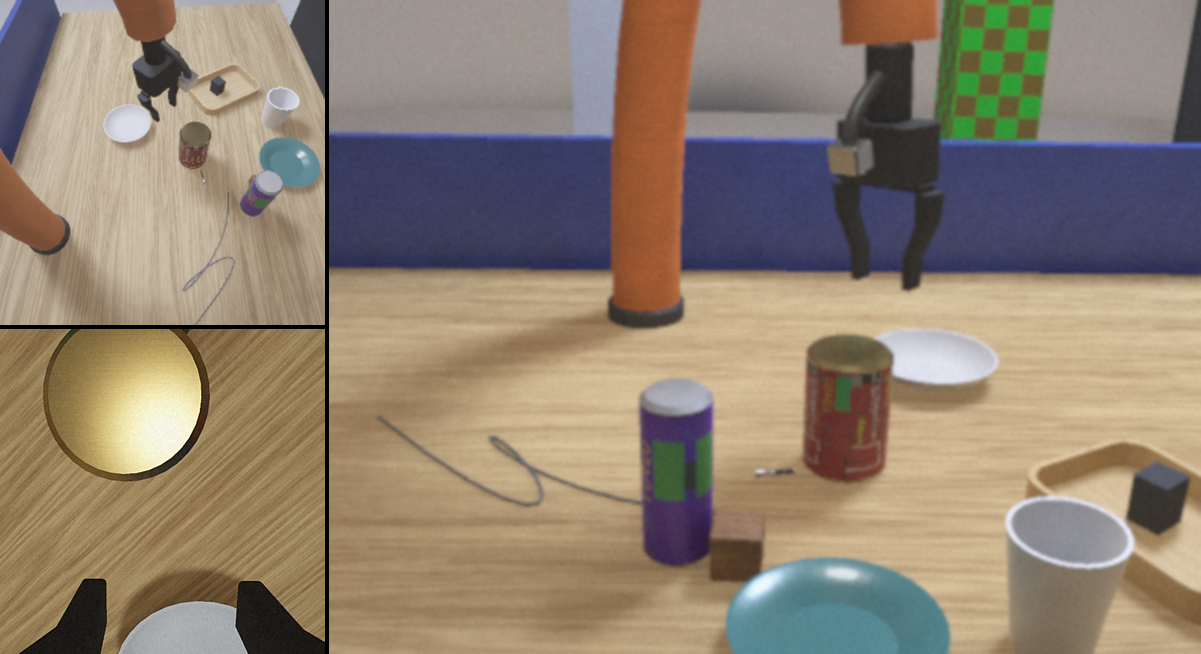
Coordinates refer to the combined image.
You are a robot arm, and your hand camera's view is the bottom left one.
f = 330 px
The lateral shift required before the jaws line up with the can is 18 mm to the left.
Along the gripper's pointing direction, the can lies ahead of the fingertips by 38 mm.
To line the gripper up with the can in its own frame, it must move 74 mm up.
